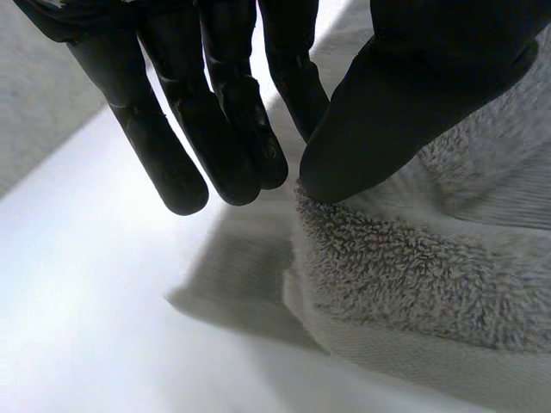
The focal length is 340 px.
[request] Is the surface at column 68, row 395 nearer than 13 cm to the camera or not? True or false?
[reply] False
